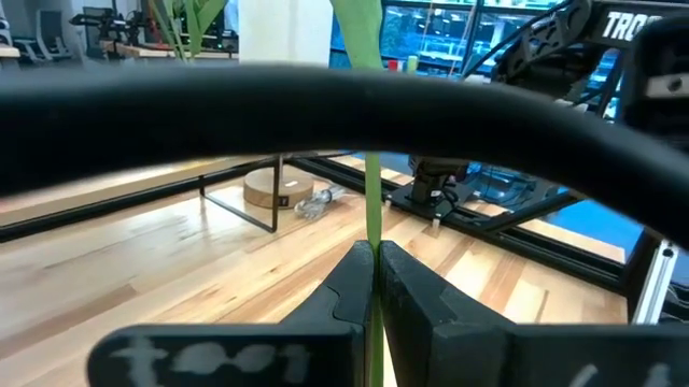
From the camera's viewpoint, the closer of the spot at (x=233, y=345) and the spot at (x=169, y=273) is the spot at (x=233, y=345).
The 3D distance between the spot at (x=169, y=273) and the spot at (x=670, y=197) comes to 0.508m.
As the crow flies, the spot at (x=361, y=246) to the spot at (x=233, y=345) is 0.067m.
Seen from the camera, the spot at (x=443, y=28) lies further off than the spot at (x=194, y=216) by about 2.678m.
Looking through the camera, the spot at (x=670, y=197) is about 0.043m away.
